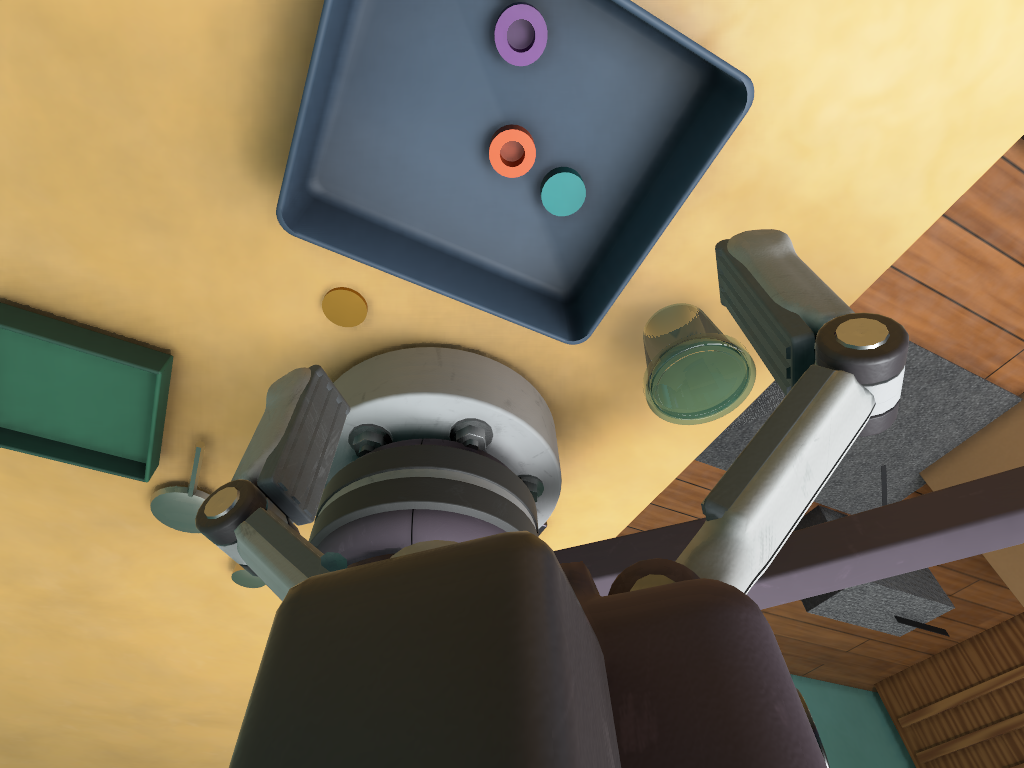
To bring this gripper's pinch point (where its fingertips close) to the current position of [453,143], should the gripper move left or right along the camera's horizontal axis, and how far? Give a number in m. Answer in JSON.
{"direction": "left", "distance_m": 0.029}

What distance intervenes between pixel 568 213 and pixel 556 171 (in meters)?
0.02

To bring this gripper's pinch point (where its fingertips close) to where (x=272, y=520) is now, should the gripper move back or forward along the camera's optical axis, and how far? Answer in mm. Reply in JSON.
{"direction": "back", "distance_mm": 33}

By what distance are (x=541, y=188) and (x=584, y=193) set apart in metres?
0.02

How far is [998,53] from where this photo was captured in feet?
0.84

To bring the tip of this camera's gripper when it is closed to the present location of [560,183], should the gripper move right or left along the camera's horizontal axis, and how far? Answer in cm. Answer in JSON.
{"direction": "right", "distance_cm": 2.3}

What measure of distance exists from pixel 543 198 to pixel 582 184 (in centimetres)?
2.0

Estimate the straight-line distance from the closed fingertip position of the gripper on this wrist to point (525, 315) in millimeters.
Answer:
160

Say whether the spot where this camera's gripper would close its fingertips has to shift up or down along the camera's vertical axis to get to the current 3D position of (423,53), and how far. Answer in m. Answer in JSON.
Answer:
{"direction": "up", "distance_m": 0.131}

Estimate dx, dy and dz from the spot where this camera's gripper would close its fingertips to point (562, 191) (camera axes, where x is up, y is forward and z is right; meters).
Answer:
(0.082, 0.143, 0.024)

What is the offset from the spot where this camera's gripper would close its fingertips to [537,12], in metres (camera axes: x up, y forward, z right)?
(0.138, 0.096, 0.010)

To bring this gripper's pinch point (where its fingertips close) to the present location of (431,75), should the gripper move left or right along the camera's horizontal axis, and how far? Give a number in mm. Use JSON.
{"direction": "left", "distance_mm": 36}

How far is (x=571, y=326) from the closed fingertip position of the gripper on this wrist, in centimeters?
17.5

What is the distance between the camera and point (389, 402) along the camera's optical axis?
1.022ft

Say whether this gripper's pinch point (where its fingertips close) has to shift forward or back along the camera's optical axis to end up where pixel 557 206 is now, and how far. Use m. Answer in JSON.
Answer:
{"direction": "forward", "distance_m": 0.148}

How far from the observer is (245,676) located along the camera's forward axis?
0.64m

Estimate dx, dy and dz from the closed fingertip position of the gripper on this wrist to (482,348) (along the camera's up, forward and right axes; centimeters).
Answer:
(1.0, 22.4, -1.9)

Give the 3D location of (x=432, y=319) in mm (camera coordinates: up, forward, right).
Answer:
(39, 337, -48)

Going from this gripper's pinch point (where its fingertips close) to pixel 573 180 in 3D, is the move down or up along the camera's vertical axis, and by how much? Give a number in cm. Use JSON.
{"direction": "up", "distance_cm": 8.6}

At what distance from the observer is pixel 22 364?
337 mm
